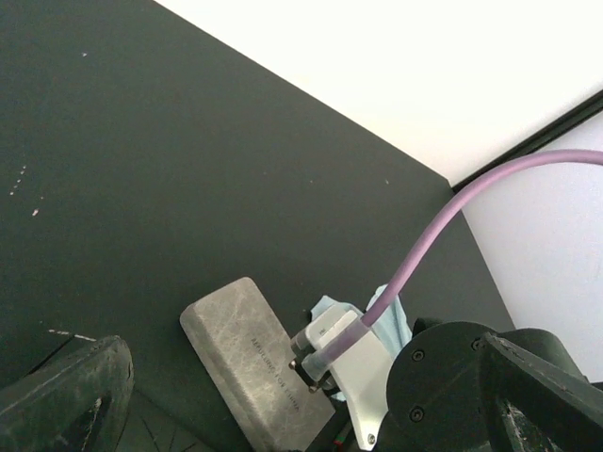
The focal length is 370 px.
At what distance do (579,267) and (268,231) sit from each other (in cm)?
69.3

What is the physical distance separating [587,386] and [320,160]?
1.748 ft

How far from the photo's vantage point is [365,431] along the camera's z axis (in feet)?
0.69

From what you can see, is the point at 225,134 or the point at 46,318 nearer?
the point at 46,318

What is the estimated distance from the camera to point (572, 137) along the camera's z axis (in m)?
0.82

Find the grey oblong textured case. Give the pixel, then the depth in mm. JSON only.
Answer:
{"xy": [250, 363], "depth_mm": 284}

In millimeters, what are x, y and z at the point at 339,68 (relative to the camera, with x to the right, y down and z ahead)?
(66, -285, 654)

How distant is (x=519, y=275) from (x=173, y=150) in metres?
0.79

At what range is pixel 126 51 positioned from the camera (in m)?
0.42

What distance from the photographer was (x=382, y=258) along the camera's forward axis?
21.73 inches

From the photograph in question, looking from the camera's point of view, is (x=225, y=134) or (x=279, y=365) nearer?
(x=279, y=365)

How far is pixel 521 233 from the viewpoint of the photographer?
851 millimetres

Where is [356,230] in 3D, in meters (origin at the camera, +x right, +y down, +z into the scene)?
(0.080, 0.002, 0.545)

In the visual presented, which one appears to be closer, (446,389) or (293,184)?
(446,389)

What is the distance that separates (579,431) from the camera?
2.35 inches

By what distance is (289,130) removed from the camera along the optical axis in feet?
1.86

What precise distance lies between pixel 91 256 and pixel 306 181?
0.31 meters

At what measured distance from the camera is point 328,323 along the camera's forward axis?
0.770 ft
